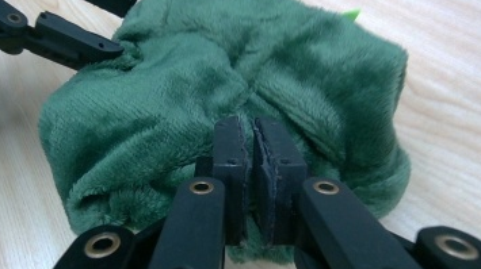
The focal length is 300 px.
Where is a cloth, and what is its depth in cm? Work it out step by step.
Pixel: (226, 75)
Opposite edges: (43, 106), (403, 87)
Apparent span = √((403 − 43)² + (106 − 87)²) = 361 px
Physical span ≈ 14.4 cm
Distance from the camera = focal length × physical span ÷ apparent span = 300 × 14.4 ÷ 361 = 12.0 cm
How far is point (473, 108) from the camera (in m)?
0.160
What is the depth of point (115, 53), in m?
0.144
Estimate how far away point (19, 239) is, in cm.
17.1
